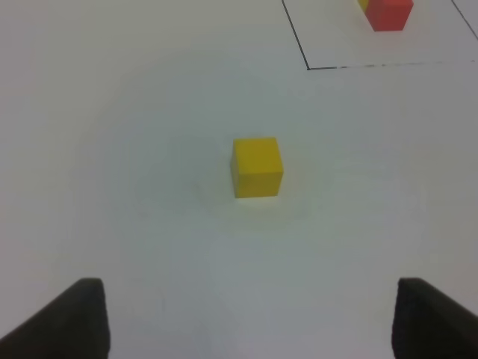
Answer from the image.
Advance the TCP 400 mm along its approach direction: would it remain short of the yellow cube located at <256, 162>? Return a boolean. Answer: false
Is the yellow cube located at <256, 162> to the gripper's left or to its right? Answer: right
